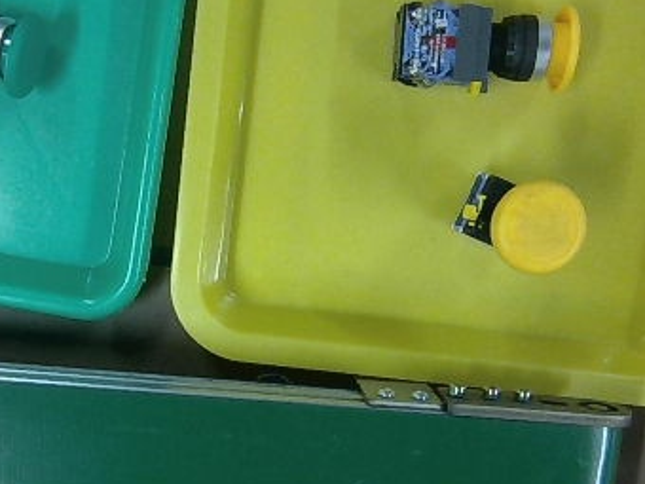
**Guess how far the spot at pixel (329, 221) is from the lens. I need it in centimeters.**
43.4 cm, roughly.

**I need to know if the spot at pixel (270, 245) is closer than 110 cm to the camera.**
yep

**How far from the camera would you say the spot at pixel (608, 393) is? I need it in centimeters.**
I'd estimate 42.2 cm.

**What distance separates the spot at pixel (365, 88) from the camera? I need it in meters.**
0.429 m.

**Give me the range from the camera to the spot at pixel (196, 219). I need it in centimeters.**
Looks like 40.2 cm.

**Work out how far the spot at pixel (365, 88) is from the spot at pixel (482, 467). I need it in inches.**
Around 7.2 in, point to point.

